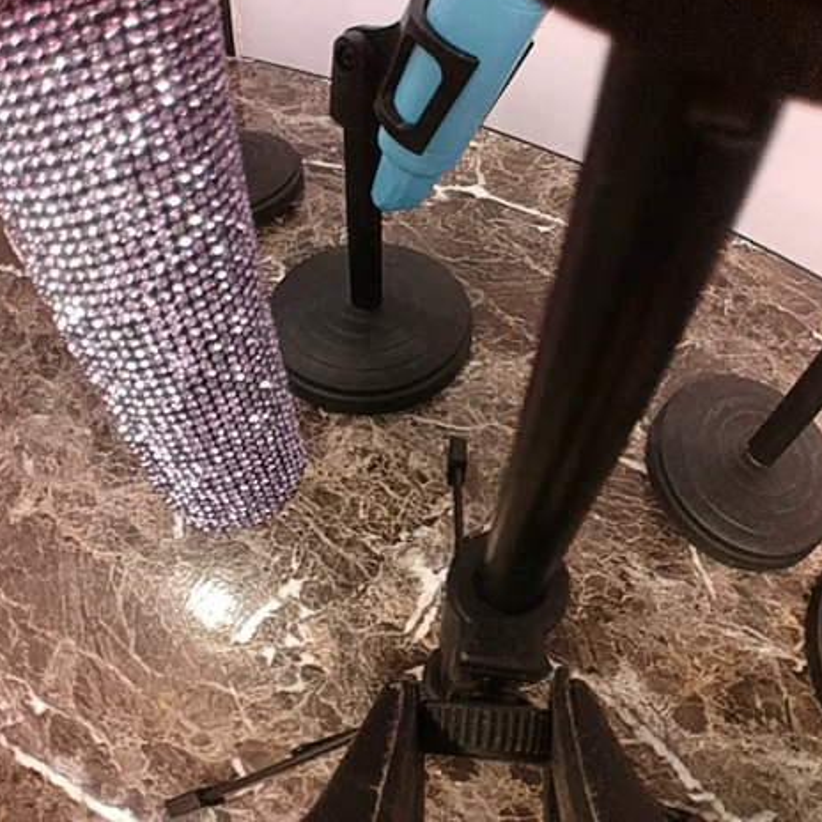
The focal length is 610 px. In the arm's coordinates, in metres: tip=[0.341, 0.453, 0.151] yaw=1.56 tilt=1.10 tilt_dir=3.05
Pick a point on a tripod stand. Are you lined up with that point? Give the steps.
Tripod stand: pixel (684, 117)
Going straight down, the gripper lands at: (433, 754)
Offset right in the picture: about -0.001 m
Offset up in the picture: about 0.015 m
Picture right, in the arm's axes = (cos(yaw), sin(yaw)) = (cos(1.56), sin(1.56)) = (0.011, 1.000)
Picture up, in the arm's axes = (-sin(yaw), cos(yaw)) = (-1.000, 0.011)
Move = offset right * picture right + offset up * picture up = -0.001 * (0.011, 1.000) + 0.015 * (-1.000, 0.011) = (-0.015, -0.001) m
New position = tip + move = (0.341, 0.453) + (-0.015, -0.001) = (0.326, 0.452) m
Length of the move = sqrt((-0.015)^2 + (-0.001)^2) = 0.015 m
Lined up (within 0.02 m)? 0.015 < 0.02, so yes
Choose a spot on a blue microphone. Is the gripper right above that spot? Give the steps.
Blue microphone: pixel (484, 15)
Going straight down, the gripper lands at: (433, 754)
Offset right in the picture: about -0.006 m (as if seen from straight overhead; perspective puts the point's pixel right of the landing spot)
Offset up in the picture: about 0.157 m
Picture right, in the arm's axes = (cos(yaw), sin(yaw)) = (cos(1.56), sin(1.56)) = (0.011, 1.000)
Picture up, in the arm's axes = (-sin(yaw), cos(yaw)) = (-1.000, 0.011)
Move = offset right * picture right + offset up * picture up = -0.006 * (0.011, 1.000) + 0.157 * (-1.000, 0.011) = (-0.157, -0.004) m
New position = tip + move = (0.341, 0.453) + (-0.157, -0.004) = (0.184, 0.449) m
Length of the move = sqrt((-0.157)^2 + (-0.004)^2) = 0.157 m
Lined up (within 0.02 m)? 0.157 >= 0.02, so no
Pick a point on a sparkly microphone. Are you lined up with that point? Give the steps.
Sparkly microphone: pixel (85, 73)
Going straight down, the gripper lands at: (433, 754)
Offset right in the picture: about -0.055 m
Offset up in the picture: about 0.045 m
Picture right, in the arm's axes = (cos(yaw), sin(yaw)) = (cos(1.56), sin(1.56)) = (0.011, 1.000)
Picture up, in the arm's axes = (-sin(yaw), cos(yaw)) = (-1.000, 0.011)
Move = offset right * picture right + offset up * picture up = -0.055 * (0.011, 1.000) + 0.045 * (-1.000, 0.011) = (-0.046, -0.055) m
New position = tip + move = (0.341, 0.453) + (-0.046, -0.055) = (0.295, 0.398) m
Length of the move = sqrt((-0.046)^2 + (-0.055)^2) = 0.072 m
Lined up (within 0.02 m)? 0.072 >= 0.02, so no
